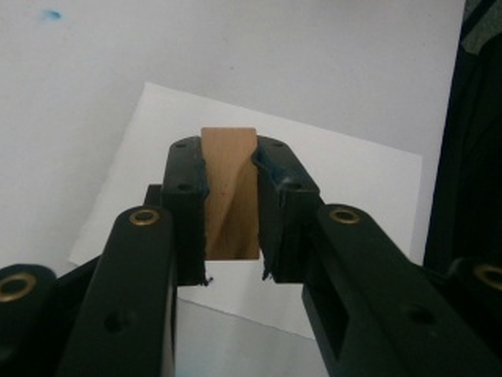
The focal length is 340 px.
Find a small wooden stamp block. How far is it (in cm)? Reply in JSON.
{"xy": [229, 170], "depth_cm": 10.4}
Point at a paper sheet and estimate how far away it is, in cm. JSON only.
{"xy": [355, 170], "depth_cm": 17.0}
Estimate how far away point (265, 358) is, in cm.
14.8
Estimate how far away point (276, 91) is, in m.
0.182
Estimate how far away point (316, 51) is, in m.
0.187
